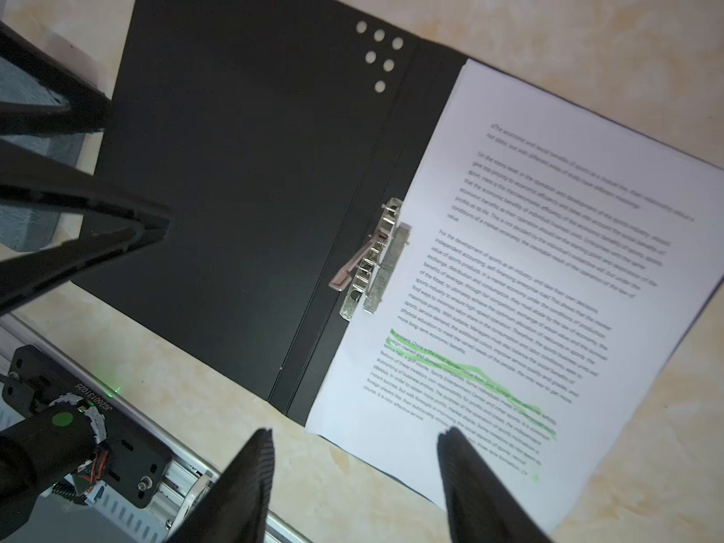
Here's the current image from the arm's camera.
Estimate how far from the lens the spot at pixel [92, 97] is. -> around 0.138 metres
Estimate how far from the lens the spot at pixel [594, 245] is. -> around 0.220 metres
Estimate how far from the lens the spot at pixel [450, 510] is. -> around 0.084 metres
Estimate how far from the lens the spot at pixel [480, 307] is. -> around 0.237 metres
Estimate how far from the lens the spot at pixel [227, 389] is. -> around 0.286 metres
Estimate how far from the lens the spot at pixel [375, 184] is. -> around 0.240 metres
